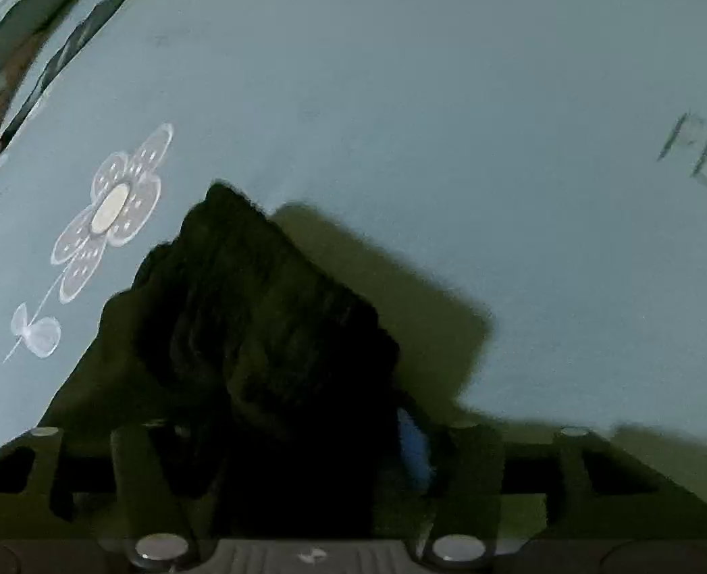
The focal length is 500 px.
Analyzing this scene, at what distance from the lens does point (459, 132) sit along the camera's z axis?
21.9cm

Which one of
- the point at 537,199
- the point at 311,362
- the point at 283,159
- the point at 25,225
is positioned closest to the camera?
the point at 311,362

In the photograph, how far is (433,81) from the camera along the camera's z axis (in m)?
0.24

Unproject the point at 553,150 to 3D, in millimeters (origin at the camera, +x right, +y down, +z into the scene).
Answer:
(84, -56, 190)

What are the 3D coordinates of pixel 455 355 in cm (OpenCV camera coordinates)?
(3.6, 2.4, 17.3)

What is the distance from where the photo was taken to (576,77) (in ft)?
0.65

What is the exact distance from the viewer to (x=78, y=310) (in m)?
0.33

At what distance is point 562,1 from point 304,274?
218 mm

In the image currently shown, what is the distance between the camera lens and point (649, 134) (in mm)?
169

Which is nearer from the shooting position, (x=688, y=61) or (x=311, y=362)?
(x=311, y=362)

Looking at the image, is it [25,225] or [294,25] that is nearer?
[294,25]

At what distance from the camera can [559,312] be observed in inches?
6.36

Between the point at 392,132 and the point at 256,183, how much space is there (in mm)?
86

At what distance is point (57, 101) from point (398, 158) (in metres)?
0.72

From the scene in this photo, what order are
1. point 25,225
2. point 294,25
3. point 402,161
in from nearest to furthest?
point 402,161 < point 294,25 < point 25,225

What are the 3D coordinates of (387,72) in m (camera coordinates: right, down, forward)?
(0.021, -0.122, 0.265)

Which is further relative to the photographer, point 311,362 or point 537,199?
point 537,199

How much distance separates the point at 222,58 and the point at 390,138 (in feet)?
0.78

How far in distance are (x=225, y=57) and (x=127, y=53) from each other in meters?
0.30

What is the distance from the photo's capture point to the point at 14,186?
587 millimetres

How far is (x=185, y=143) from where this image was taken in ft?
1.15

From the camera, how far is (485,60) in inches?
9.13

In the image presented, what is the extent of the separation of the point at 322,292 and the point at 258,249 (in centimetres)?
3.5
